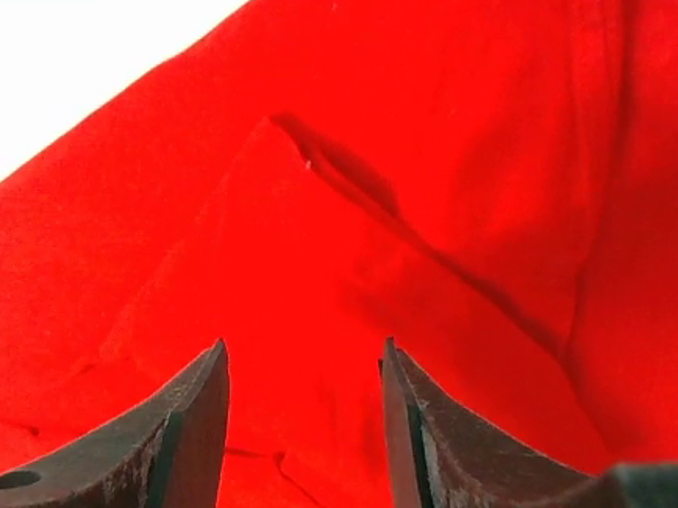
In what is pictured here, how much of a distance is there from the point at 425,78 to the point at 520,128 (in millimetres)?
32

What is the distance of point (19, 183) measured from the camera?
0.283 metres

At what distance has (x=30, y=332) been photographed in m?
0.307

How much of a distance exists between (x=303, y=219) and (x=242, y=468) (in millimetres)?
116

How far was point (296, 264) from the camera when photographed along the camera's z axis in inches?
8.81

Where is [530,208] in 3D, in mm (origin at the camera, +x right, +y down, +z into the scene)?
(56, -13, 182)

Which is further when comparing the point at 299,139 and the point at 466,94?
the point at 299,139

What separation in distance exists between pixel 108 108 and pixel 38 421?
0.181m

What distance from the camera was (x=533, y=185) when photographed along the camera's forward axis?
18.0cm

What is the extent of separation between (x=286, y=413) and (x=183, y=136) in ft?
0.376

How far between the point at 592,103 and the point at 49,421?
0.299 metres

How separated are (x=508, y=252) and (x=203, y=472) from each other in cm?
11.4

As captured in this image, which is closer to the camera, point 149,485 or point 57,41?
point 149,485

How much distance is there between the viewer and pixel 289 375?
0.777ft

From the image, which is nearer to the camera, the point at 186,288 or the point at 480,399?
the point at 480,399

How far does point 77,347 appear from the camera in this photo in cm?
29.2

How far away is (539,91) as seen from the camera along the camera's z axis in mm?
174

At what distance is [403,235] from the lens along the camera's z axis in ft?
0.665

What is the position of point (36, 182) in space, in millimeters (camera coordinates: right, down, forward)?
(-138, -33, 277)

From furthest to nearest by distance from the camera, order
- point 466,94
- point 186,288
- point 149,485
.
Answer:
point 186,288
point 466,94
point 149,485

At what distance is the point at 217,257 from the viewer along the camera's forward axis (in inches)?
9.44

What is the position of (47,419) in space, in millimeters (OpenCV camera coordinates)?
(-156, 88, 319)

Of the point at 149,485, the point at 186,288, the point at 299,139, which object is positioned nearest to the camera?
the point at 149,485
